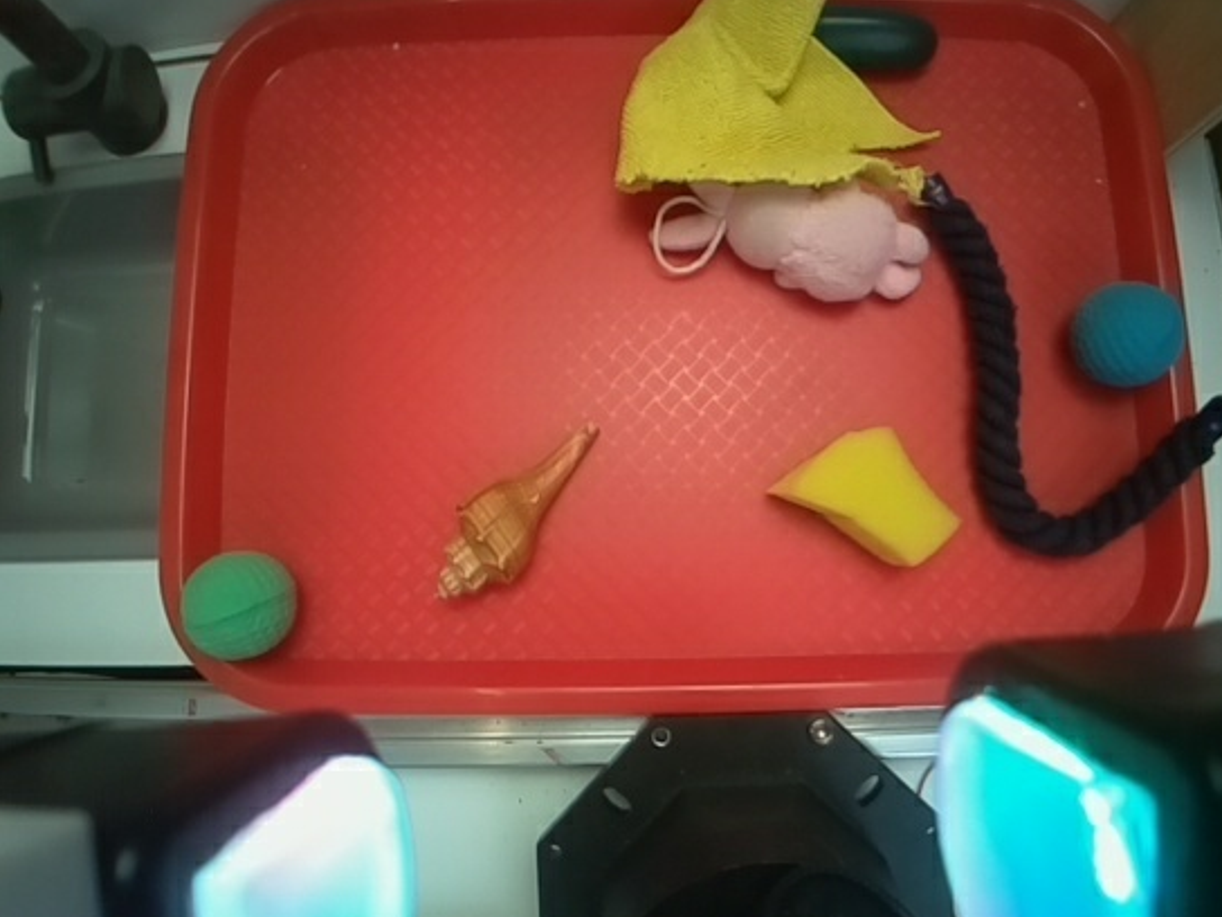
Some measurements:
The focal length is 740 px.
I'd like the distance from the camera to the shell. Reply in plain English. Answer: The shell sits 27.8 cm from the camera.
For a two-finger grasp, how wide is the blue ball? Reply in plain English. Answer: The physical width of the blue ball comes out to 4.2 cm.
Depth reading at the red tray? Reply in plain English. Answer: The red tray lies at roughly 30.2 cm from the camera.
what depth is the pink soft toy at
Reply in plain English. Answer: The camera sees the pink soft toy at a depth of 27.7 cm.
